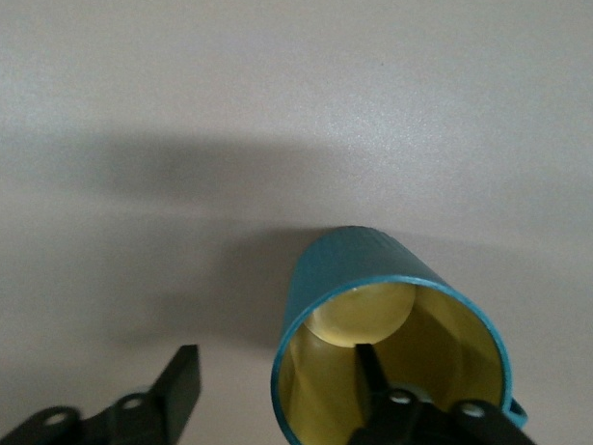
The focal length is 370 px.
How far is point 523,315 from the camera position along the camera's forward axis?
216 mm

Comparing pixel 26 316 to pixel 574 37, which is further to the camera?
pixel 26 316

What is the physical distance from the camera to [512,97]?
192 millimetres

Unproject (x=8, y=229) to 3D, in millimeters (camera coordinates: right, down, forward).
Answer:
(-164, 4, 212)

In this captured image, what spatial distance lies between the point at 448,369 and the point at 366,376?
0.191ft

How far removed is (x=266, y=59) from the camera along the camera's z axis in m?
0.19

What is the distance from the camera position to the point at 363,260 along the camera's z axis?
14.6 centimetres

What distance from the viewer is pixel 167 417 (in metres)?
0.12

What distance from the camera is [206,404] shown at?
0.23 m

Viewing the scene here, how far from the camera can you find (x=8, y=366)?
0.23 meters

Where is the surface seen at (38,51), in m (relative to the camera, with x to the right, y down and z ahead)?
(-0.134, -0.088, 0.193)

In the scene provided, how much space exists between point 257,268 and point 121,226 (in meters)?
0.08

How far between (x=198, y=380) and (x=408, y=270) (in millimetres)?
97

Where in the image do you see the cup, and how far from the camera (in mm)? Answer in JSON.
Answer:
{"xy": [390, 327], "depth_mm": 217}

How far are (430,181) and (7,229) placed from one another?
0.24m

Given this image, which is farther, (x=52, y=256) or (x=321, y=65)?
(x=52, y=256)

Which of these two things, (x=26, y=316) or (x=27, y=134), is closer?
(x=27, y=134)

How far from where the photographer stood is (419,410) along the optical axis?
107 mm
